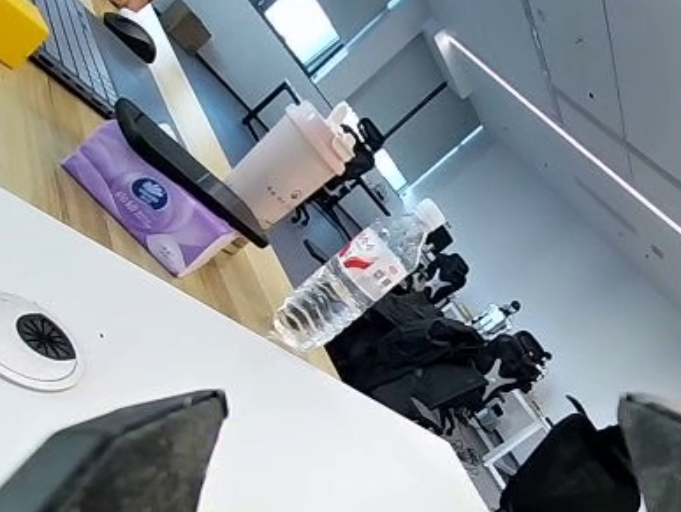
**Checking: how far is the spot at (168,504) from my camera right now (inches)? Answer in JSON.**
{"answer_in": 2.8}

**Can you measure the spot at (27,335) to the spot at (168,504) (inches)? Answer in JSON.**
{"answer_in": 9.6}

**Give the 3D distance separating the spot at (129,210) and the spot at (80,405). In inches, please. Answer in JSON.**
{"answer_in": 10.6}

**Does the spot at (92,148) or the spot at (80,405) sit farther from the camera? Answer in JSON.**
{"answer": "spot at (92,148)"}

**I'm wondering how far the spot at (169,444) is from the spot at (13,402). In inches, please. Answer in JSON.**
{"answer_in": 8.2}

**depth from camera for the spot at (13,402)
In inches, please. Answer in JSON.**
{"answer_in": 9.6}

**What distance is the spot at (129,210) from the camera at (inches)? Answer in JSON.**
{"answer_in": 20.0}

